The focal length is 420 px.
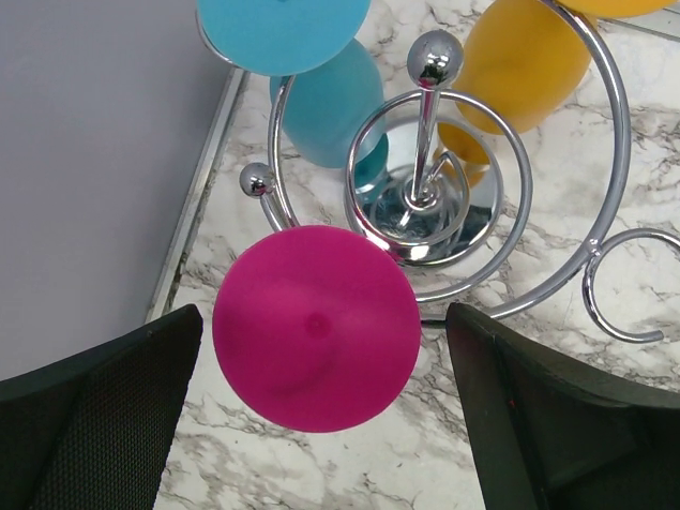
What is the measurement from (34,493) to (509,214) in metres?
0.395

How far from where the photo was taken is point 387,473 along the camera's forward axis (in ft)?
1.340

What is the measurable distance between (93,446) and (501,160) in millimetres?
393

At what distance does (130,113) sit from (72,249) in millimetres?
120

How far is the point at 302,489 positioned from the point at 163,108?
391 millimetres

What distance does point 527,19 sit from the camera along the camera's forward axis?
223mm

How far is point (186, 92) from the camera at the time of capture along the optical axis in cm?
40.6

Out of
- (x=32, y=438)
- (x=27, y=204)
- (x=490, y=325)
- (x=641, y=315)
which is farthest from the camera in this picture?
(x=641, y=315)

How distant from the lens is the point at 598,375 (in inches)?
3.22

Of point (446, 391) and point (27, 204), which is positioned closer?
point (27, 204)

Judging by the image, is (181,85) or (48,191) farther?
(181,85)

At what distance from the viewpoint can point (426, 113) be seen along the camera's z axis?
13.9cm

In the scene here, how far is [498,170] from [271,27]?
0.277m

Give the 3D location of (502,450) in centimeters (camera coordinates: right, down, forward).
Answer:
(3.9, 4.7, 10.0)

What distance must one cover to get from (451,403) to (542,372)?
0.344 meters

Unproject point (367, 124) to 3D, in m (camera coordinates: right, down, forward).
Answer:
(0.016, -0.077, 0.249)

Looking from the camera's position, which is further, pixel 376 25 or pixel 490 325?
pixel 376 25

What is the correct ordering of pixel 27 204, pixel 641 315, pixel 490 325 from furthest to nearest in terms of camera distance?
pixel 641 315
pixel 27 204
pixel 490 325

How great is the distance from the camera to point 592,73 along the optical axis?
1.258 feet

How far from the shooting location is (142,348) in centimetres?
10.4

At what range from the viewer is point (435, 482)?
402 millimetres

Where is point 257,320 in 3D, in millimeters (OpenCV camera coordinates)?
(-30, 24, 152)

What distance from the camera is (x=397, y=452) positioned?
407 millimetres
